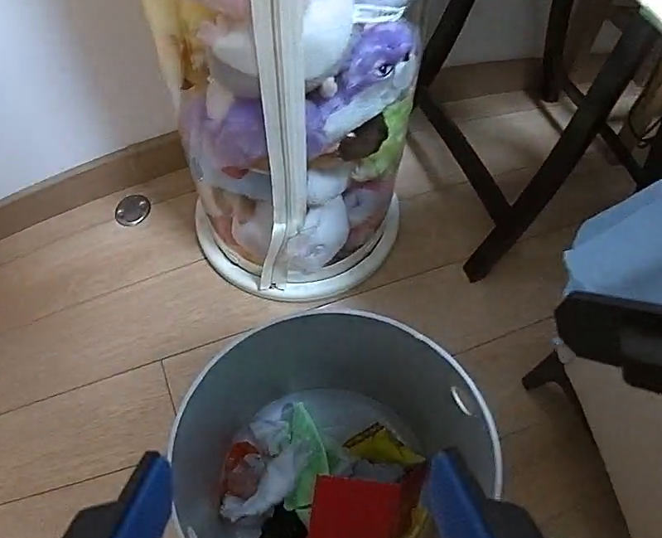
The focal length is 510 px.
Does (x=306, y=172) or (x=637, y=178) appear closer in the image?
(x=306, y=172)

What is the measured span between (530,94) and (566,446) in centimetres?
65.9

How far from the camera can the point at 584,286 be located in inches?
14.37

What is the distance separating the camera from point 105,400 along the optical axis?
60.2 centimetres

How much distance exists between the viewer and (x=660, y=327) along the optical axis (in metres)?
0.09

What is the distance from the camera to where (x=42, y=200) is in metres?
0.70

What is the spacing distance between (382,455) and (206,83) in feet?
1.39

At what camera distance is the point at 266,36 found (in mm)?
333

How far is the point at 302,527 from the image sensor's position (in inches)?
19.11

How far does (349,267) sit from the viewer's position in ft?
2.19

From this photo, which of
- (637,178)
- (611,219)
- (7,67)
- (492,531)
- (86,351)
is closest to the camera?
(492,531)

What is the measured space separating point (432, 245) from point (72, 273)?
0.53 meters

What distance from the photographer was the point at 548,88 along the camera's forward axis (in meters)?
0.86

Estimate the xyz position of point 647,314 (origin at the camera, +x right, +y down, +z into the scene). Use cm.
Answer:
(6.9, 0.8, 9.5)

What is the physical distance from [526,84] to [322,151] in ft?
2.09

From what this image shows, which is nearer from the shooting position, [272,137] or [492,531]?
[492,531]

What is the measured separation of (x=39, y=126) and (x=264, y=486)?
1.829 ft

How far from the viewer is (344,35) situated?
14.24 inches

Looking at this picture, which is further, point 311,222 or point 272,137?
point 311,222

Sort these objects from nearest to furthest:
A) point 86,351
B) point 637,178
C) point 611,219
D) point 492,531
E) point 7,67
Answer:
point 492,531 → point 611,219 → point 7,67 → point 86,351 → point 637,178

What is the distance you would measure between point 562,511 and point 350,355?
37.5cm

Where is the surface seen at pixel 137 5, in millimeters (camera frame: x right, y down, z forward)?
(-226, -329, 530)

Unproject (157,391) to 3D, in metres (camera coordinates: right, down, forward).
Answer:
(-0.222, 0.154, 0.611)
